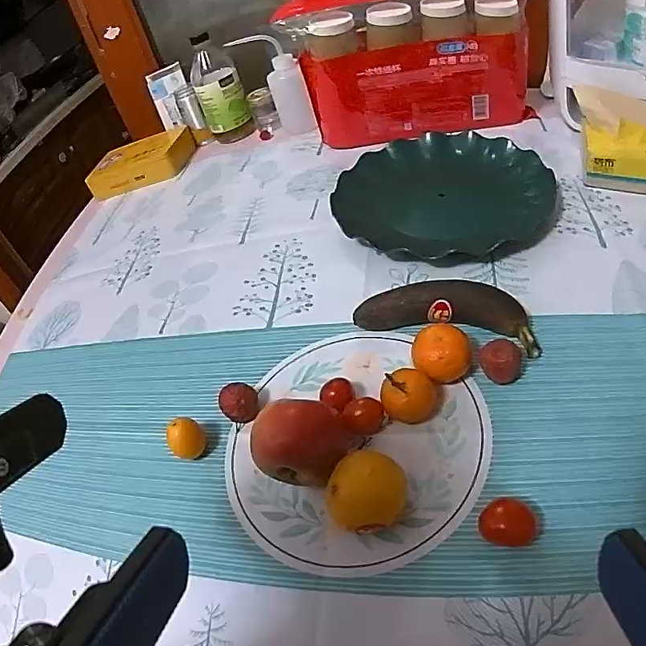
Measured point to point, the red apple @ (300, 439) and the dark green scalloped plate @ (433, 197) are 13 in apart.
Of the pair the red apple @ (300, 439) and the dark green scalloped plate, the one farther out is the dark green scalloped plate.
